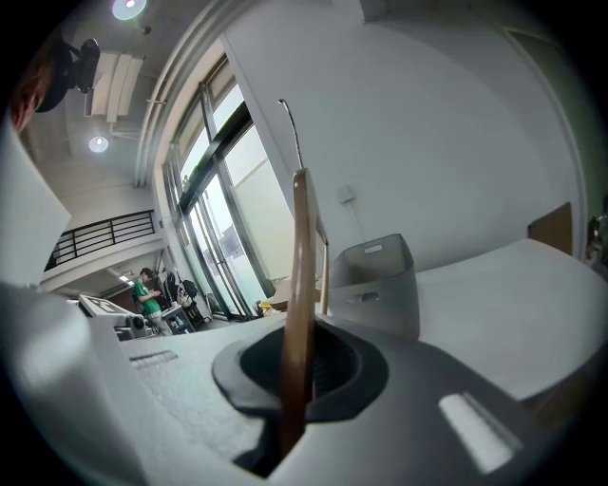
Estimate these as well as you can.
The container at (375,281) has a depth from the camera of 0.3 m.
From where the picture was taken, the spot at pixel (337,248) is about 0.9 m away.
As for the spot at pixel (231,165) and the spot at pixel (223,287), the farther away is the spot at pixel (223,287).
